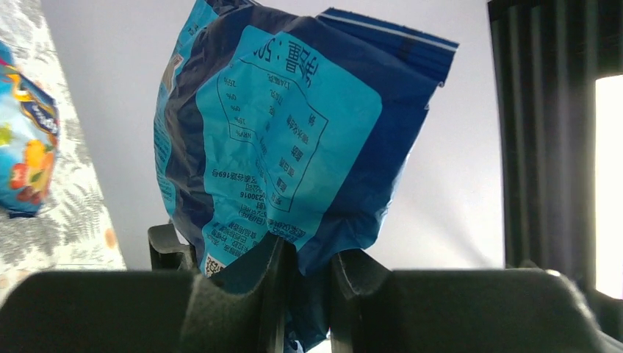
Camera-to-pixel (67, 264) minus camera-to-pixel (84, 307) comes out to 418 mm.
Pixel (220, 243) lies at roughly 132 mm from the camera.
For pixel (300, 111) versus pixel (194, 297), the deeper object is pixel (300, 111).
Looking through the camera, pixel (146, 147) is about 666 mm away.
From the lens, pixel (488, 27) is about 765 mm away.
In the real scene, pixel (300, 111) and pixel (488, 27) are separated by 872 mm, point to point.
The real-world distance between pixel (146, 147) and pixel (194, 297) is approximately 724 mm.
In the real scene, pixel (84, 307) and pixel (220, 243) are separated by 104 mm, point to point.
